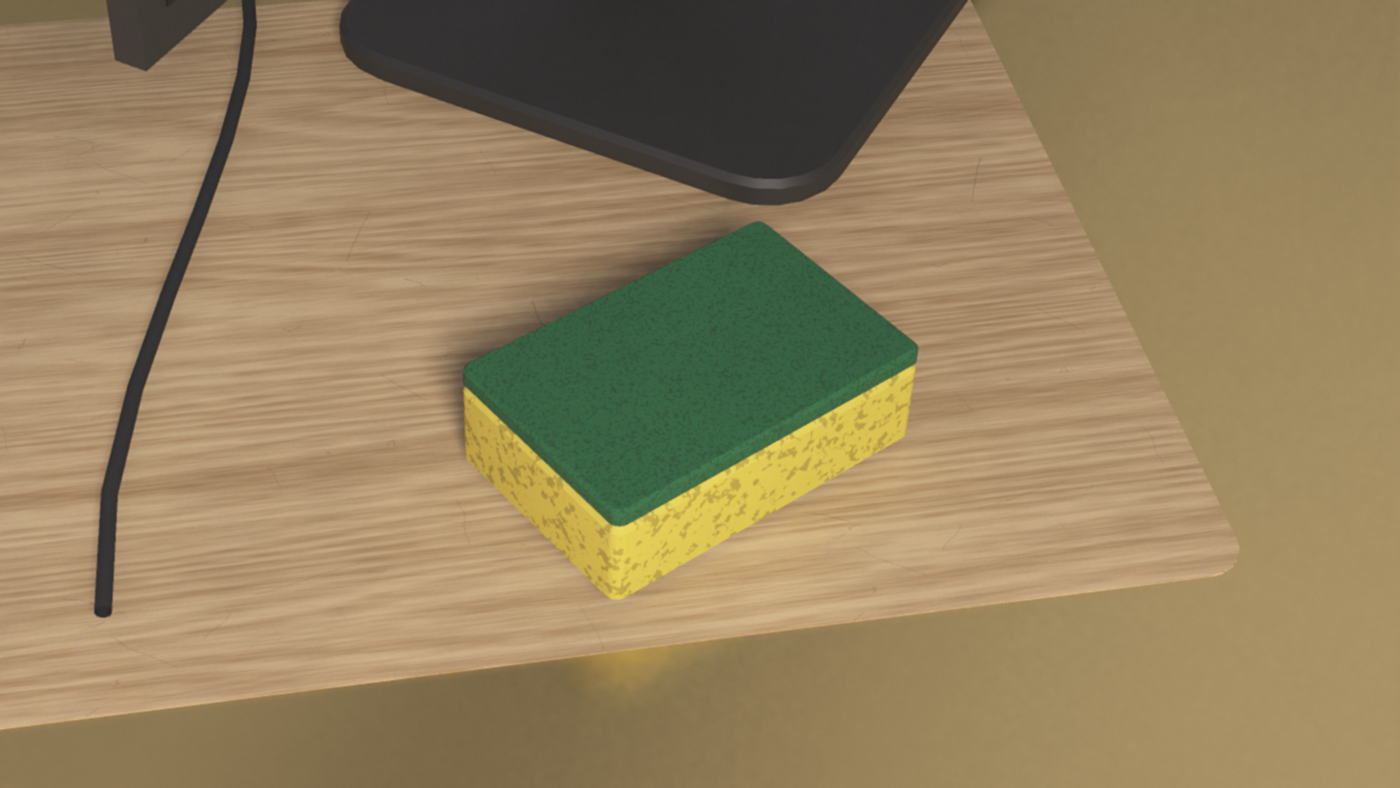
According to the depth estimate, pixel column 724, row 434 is 0.589 m from the camera.
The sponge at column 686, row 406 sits 0.596 m from the camera.
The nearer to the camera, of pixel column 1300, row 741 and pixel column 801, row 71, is pixel column 1300, row 741.
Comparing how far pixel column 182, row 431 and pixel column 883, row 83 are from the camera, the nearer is pixel column 182, row 431.
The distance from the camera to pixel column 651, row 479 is 0.577 m.
